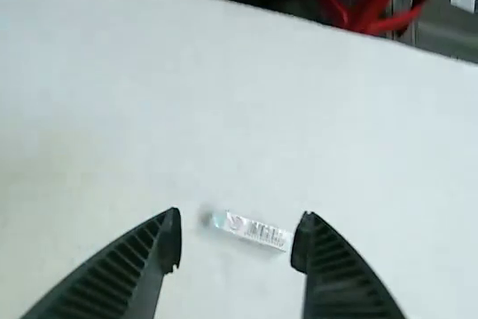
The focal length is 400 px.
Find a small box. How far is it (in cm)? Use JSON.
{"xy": [252, 231], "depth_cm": 28.9}
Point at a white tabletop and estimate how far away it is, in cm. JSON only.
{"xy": [89, 78], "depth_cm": 33.1}
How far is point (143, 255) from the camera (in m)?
0.107
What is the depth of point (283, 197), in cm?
32.0
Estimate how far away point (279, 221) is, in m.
0.312
